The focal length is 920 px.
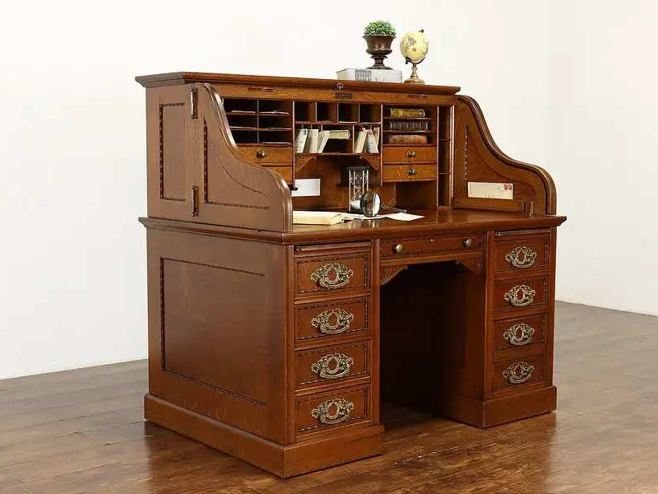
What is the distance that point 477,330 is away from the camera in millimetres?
3506

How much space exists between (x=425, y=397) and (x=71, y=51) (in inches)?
87.9

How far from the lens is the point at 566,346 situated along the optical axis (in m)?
4.89

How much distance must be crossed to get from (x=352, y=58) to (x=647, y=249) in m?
2.24

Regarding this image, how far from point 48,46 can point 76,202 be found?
2.37ft

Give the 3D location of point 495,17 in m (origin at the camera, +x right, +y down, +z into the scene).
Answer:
(1.07, -1.48, 5.89)

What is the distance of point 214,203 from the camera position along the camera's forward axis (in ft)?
10.5

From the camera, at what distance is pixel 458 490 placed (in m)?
2.85

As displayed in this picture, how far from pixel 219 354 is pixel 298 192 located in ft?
3.32

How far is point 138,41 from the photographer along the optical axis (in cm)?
440

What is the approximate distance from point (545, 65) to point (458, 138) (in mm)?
2589

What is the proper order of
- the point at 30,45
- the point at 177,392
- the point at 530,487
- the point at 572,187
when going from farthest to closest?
the point at 572,187 → the point at 30,45 → the point at 177,392 → the point at 530,487

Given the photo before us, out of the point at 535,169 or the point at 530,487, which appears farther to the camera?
the point at 535,169

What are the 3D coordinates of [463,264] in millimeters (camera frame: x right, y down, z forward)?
(501, 66, 3409)

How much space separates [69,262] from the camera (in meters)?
4.33

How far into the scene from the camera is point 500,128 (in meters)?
6.01

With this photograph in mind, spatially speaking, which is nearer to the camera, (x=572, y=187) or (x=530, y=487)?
(x=530, y=487)

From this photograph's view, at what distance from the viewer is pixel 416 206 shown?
4.10m

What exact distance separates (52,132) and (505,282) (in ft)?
7.10

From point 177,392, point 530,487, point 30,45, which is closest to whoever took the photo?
point 530,487

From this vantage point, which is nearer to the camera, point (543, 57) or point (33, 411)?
point (33, 411)

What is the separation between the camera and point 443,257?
3308mm

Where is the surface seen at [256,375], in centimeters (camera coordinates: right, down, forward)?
(-24, 43, 308)
